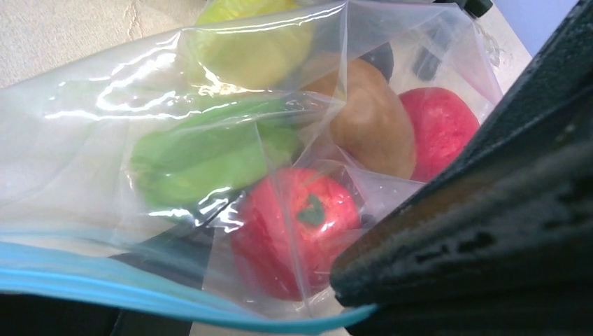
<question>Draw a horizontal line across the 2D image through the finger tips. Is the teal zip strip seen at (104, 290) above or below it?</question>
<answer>In the 2D image, the teal zip strip seen at (104, 290) is below the finger tips.</answer>
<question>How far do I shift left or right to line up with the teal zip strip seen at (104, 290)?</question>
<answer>Should be 3.5 centimeters to the left.</answer>
